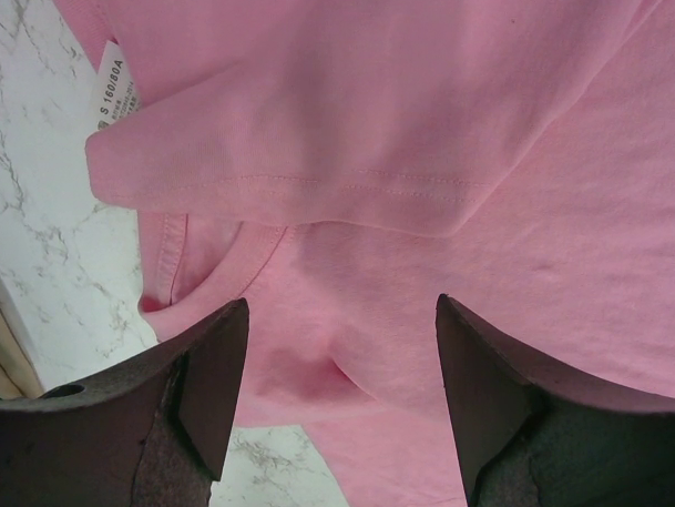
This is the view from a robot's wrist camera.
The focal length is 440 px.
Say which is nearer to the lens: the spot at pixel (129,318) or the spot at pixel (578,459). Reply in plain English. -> That's the spot at pixel (578,459).
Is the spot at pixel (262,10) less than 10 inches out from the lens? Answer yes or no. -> Yes
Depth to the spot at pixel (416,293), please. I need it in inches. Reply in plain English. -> Roughly 7.7 inches.
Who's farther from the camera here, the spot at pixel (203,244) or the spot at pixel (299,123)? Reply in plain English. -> I think the spot at pixel (203,244).
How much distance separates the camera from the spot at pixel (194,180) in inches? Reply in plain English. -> About 7.3 inches from the camera.
